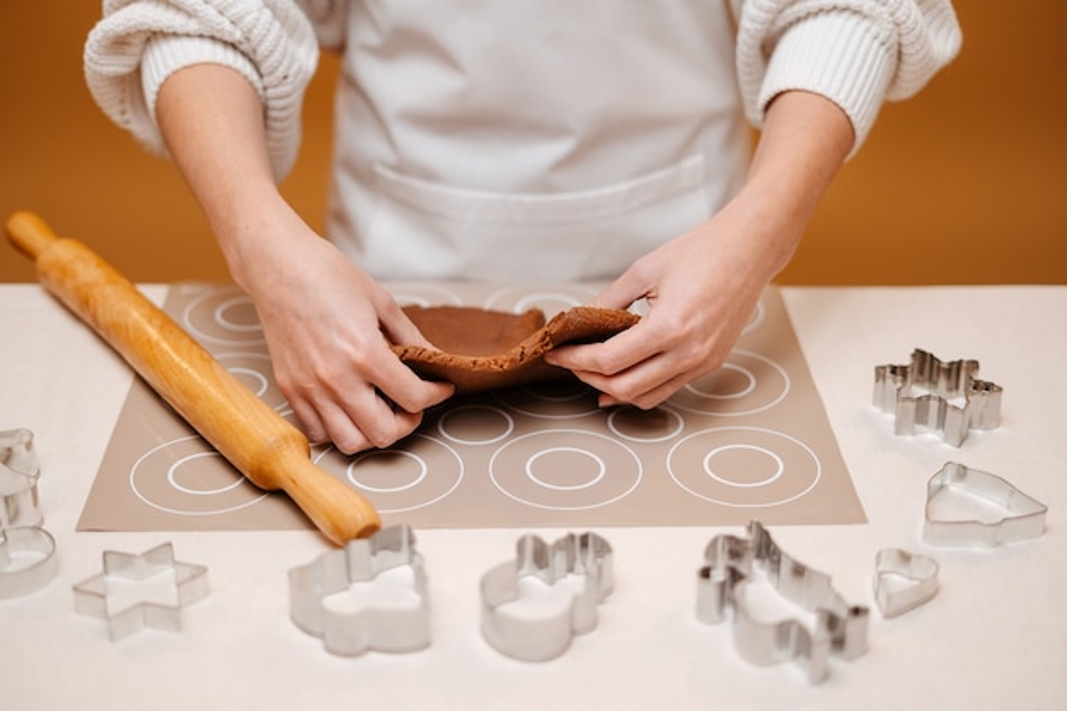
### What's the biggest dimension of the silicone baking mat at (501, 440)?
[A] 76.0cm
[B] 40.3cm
B

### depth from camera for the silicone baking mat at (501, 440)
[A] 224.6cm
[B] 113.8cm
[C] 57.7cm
B

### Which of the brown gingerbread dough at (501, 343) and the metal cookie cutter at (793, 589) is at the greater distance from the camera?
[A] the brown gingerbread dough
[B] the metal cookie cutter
A

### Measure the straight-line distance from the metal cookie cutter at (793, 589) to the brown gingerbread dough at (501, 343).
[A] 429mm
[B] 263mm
B

